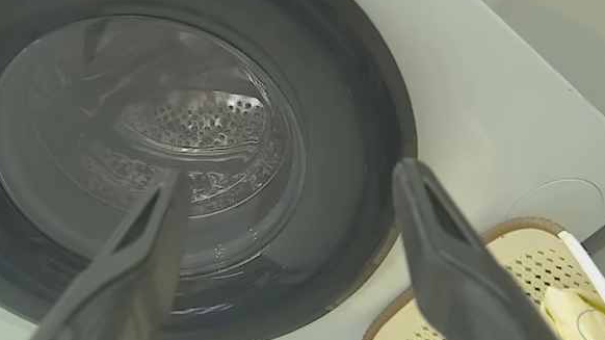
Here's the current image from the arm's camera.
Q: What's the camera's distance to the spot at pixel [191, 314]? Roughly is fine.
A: Approximately 57 cm
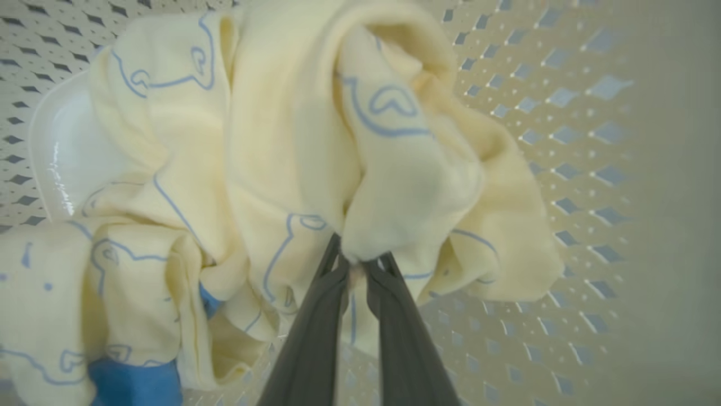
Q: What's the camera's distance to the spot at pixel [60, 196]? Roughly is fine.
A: Approximately 16 cm
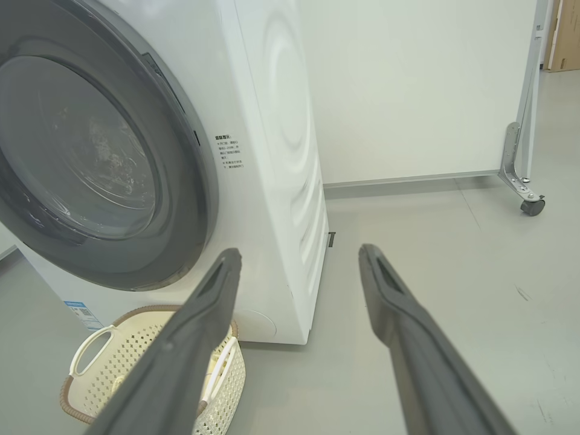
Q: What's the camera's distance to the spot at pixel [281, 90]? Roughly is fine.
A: Approximately 49 cm
